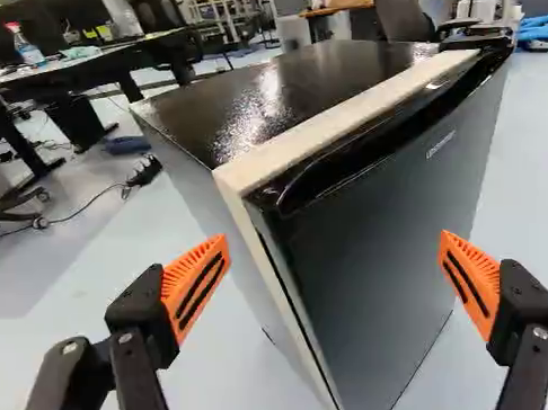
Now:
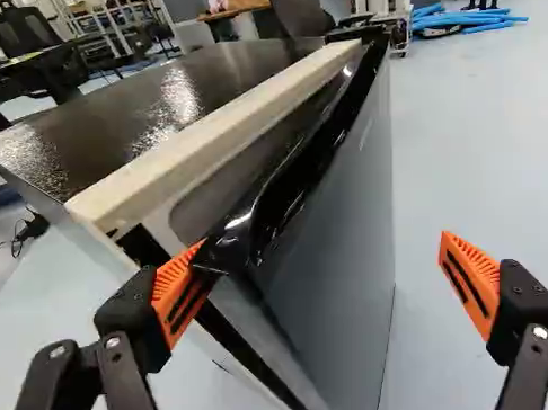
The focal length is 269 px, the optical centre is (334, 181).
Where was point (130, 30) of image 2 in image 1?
[239, 20]
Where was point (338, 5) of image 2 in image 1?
[438, 8]
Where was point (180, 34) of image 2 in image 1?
[282, 27]
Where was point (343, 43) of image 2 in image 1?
[456, 53]
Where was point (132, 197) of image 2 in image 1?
[267, 174]
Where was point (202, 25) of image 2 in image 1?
[302, 20]
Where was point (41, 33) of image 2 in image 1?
[171, 15]
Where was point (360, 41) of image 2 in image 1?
[477, 52]
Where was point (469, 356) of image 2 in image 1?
hidden
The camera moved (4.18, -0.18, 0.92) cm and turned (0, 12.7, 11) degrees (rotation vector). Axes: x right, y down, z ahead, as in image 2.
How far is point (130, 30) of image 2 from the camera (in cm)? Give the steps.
In image 1: (239, 20)
Lens distortion: small
Without the rotation = (239, 20) rotated by (0, -12.7, -11) degrees = (131, 29)
Shift in x = 131 - 130 = 1 px, too small to triangulate
Estimated depth ≈ 458.0 cm
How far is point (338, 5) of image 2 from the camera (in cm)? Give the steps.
In image 1: (438, 8)
Lens distortion: small
Without the rotation = (438, 8) rotated by (0, -12.7, -11) degrees = (342, 5)
Shift in x = 342 - 338 = 4 px, too small to triangulate
Estimated depth ≈ 342.8 cm
